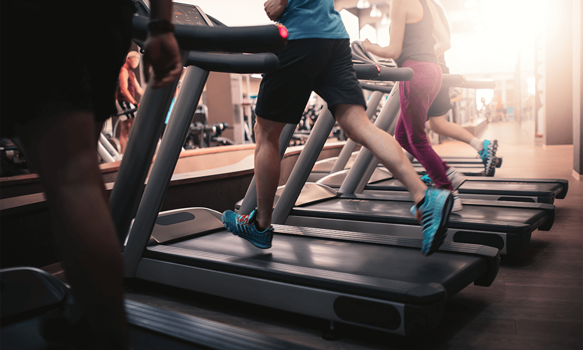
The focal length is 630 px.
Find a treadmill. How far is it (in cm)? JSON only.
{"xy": [395, 207], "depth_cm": 379.2}
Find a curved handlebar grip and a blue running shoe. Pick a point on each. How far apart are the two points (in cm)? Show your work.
Curved handlebar grip: at (220, 37), depth: about 183.1 cm
Blue running shoe: at (434, 218), depth: about 243.1 cm
Offset in the image plane: about 95.1 cm
Depth offset = 243.1 - 183.1 = 60.0 cm
Distance = sqrt(offset in the image plane^2 + depth offset^2) = sqrt(95.1^2 + 60.0^2) = 112.4 cm
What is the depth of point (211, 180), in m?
4.295
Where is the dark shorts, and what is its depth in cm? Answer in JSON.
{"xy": [309, 77], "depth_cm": 247.4}
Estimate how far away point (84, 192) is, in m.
1.424
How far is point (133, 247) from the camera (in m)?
2.771
